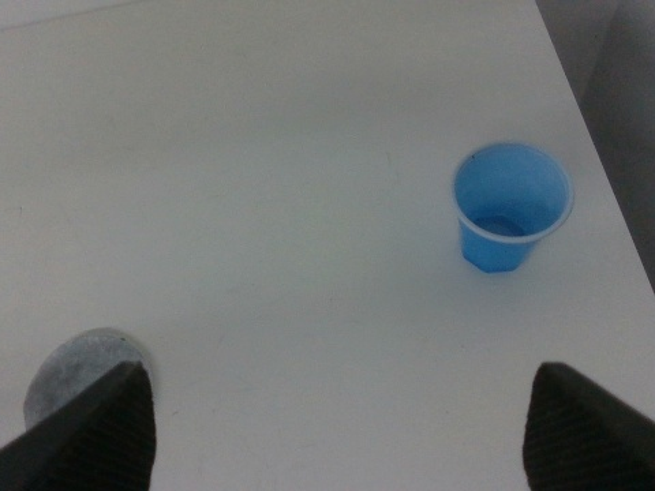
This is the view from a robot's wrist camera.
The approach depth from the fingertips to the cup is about 0.31 metres.
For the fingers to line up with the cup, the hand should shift 0.14 metres right.
